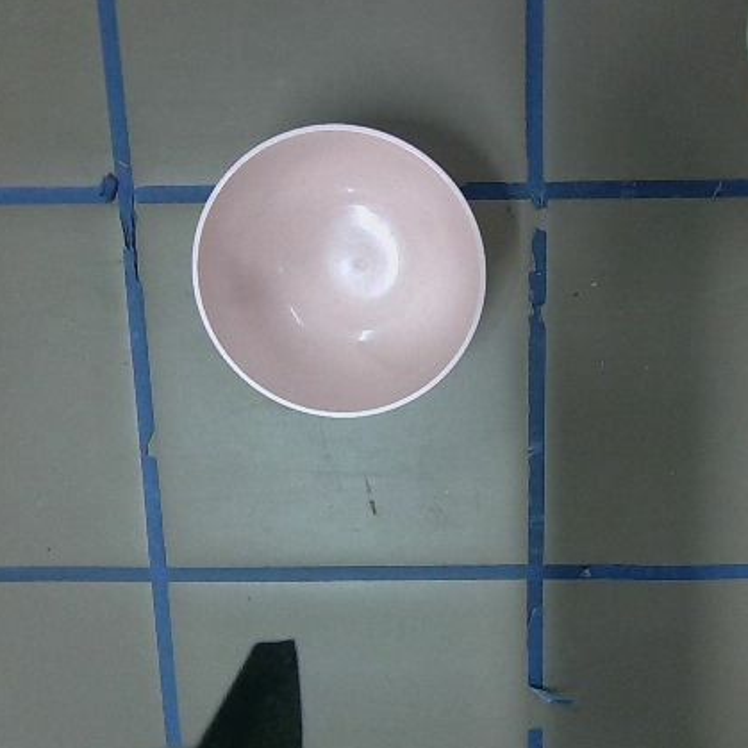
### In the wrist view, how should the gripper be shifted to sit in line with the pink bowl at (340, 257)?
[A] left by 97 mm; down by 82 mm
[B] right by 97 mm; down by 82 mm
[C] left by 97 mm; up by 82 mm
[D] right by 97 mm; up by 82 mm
C

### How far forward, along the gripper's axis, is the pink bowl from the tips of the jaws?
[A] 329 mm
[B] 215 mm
A

